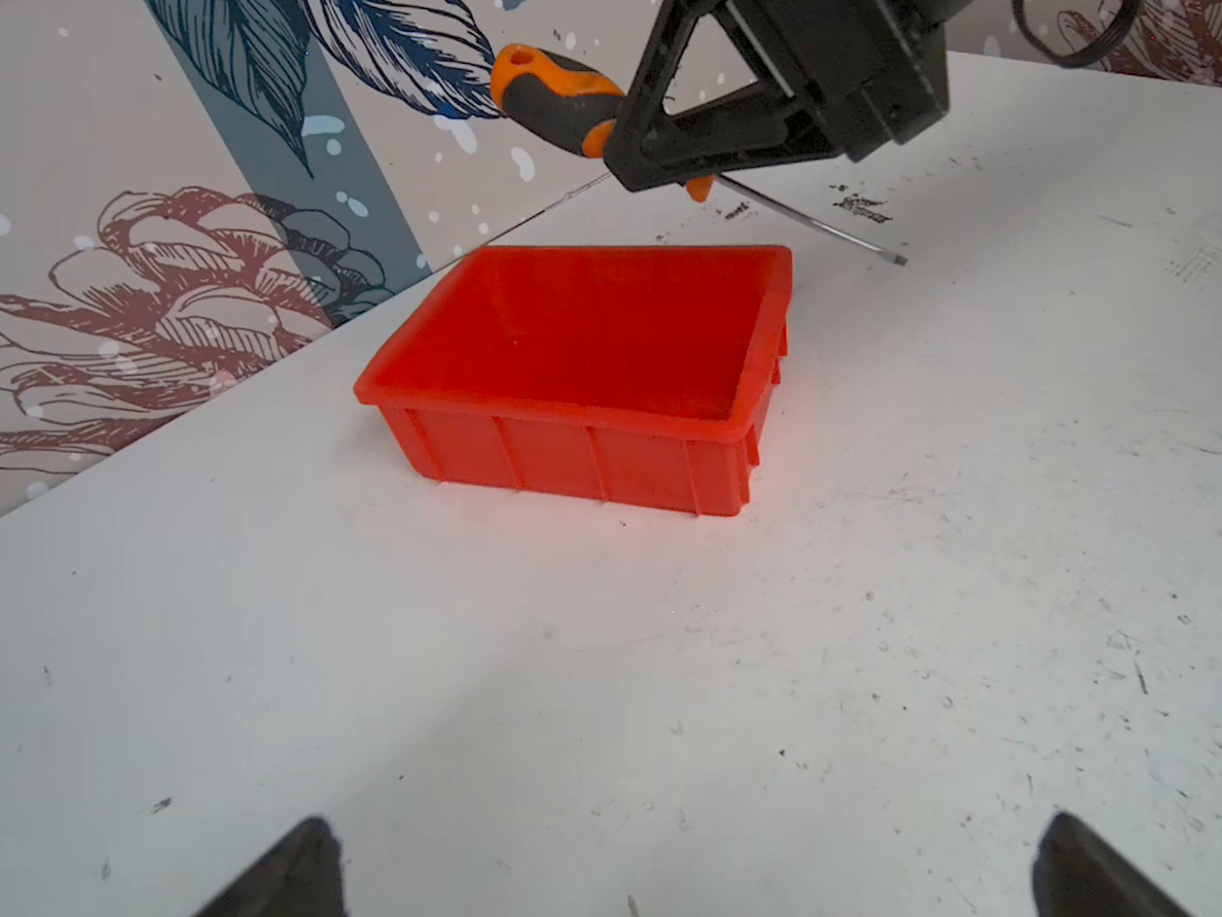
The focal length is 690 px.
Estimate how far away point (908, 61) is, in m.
0.165
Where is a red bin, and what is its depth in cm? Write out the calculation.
Pixel: (578, 372)
Opposite edges: (559, 493), (581, 247)
Size in pixels = sqrt((581 - 559)^2 + (493 - 247)^2) = 247 px
Physical size: about 13.8 cm
Distance from the camera = focal length * physical size / size in pixels = 690 * 13.8 / 247 = 38.6 cm
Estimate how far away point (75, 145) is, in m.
0.407
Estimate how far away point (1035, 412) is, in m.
0.339
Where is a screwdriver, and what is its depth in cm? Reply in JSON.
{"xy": [551, 93], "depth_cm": 22.1}
